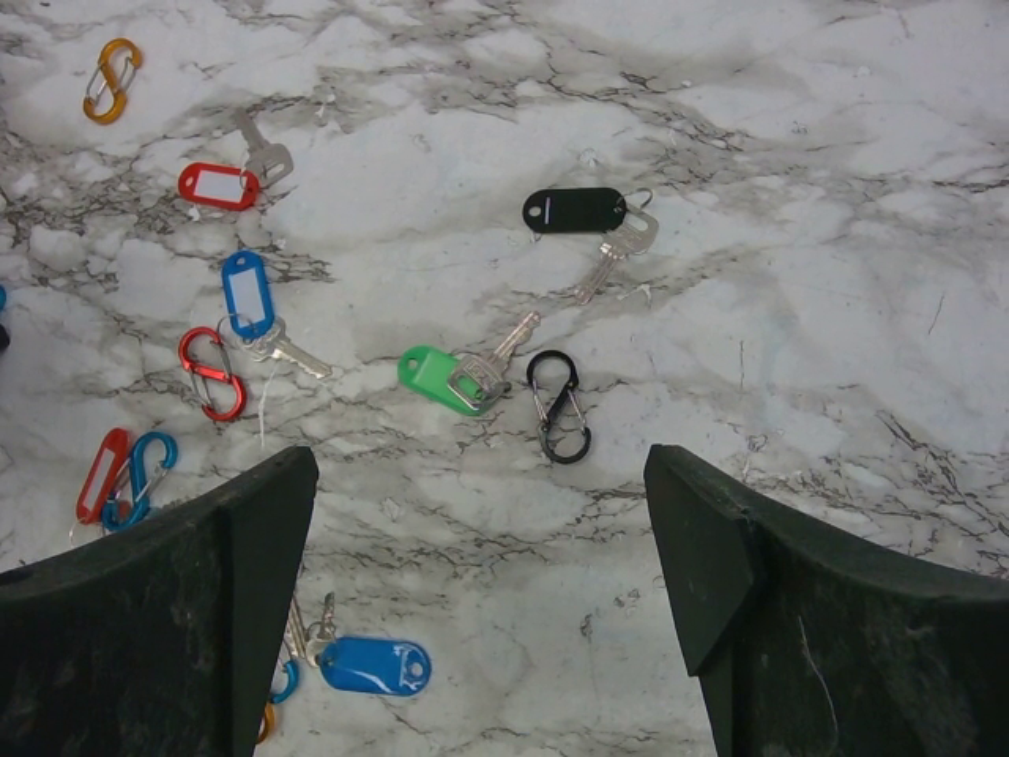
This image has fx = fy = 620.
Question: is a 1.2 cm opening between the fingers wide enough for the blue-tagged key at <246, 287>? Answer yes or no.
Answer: No

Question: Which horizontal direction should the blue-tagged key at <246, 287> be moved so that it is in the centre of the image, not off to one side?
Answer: Right

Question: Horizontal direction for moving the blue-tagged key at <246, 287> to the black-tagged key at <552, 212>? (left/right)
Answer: Right

